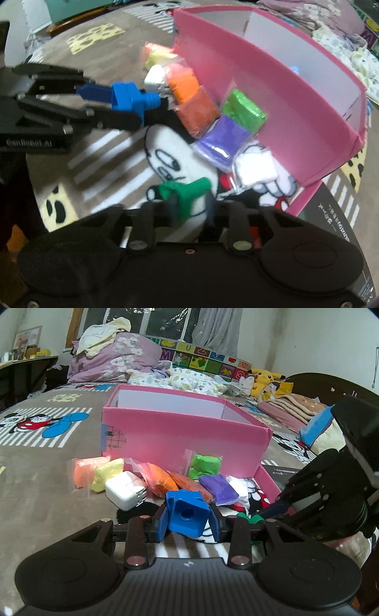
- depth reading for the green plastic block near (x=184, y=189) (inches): 5.4
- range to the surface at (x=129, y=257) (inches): 1.9
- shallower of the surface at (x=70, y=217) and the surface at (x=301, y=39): surface at (x=70, y=217)
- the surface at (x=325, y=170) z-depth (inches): 5.9
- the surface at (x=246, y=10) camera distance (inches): 10.1
